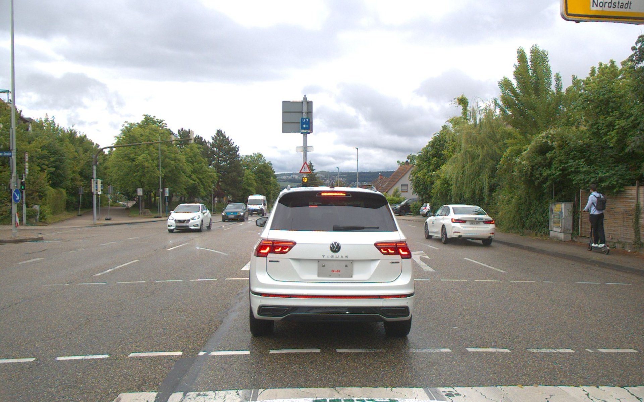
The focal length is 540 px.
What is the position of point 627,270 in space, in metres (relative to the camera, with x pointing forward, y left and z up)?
(13.47, -7.46, -1.73)

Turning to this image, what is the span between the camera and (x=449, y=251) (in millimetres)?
16955

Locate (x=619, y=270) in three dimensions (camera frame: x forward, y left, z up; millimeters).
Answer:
(13311, -7170, -1697)

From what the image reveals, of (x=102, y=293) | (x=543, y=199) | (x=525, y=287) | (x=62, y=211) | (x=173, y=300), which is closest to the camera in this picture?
(x=173, y=300)

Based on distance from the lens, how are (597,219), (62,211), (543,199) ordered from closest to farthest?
1. (597,219)
2. (543,199)
3. (62,211)

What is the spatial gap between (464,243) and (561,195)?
166 inches

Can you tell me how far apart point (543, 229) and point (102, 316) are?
19939 millimetres

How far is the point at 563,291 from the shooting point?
31.6ft

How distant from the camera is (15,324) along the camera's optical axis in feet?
23.0

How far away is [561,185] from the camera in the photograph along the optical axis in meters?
20.9

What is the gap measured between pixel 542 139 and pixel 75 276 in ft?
54.0

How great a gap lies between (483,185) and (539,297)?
78.6 ft

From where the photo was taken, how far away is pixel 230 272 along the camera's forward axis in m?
11.6

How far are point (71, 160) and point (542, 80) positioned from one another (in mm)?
46289

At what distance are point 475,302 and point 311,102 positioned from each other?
28.5 m

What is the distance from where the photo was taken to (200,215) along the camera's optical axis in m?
28.7

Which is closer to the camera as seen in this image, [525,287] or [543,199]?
[525,287]

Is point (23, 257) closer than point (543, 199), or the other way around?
point (23, 257)

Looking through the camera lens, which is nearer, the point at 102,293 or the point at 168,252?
the point at 102,293

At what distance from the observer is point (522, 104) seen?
24.1 metres

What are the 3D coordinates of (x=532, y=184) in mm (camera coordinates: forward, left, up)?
(22326, -8469, 536)

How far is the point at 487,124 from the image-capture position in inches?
1295

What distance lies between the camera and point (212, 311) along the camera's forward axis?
7.46m
